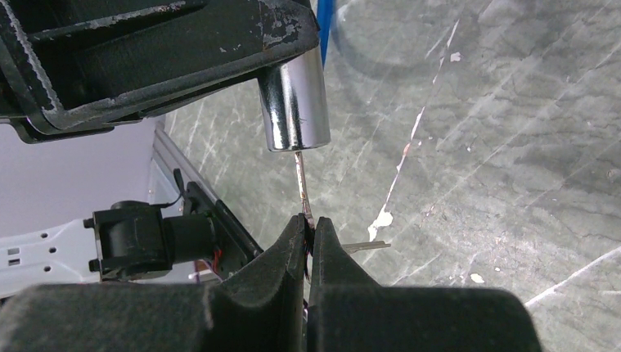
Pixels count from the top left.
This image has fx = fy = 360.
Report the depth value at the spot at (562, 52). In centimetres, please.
The spot at (562, 52) appears at a camera distance of 18.0 cm.
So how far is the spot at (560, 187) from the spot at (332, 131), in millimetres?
A string stretched from the spot at (560, 187) to the spot at (332, 131) would measure 183 mm.
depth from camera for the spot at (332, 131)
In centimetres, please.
The spot at (332, 131) has a depth from the camera of 31.8 cm.
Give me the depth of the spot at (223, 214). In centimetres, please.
Measured from the camera, the spot at (223, 214) is 48.0 cm away.
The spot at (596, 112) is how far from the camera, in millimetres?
The camera is separated from the spot at (596, 112) by 169 mm.
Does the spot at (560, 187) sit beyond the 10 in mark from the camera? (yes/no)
no
